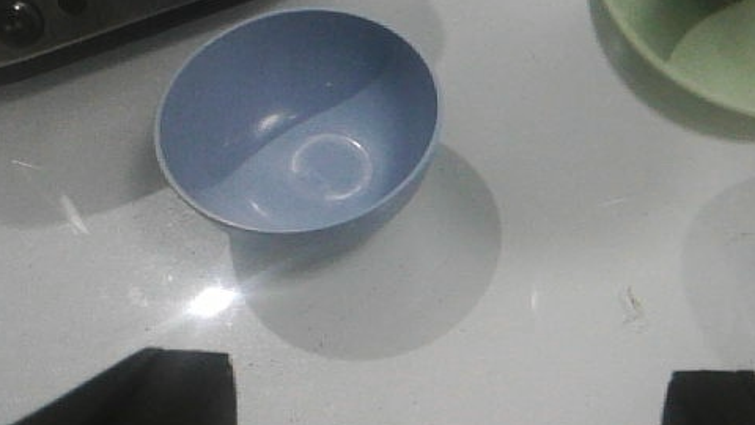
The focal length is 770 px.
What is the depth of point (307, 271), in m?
0.386
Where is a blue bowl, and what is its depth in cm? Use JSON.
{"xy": [296, 125], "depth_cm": 42.8}
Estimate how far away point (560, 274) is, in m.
0.381
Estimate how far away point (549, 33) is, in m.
0.464
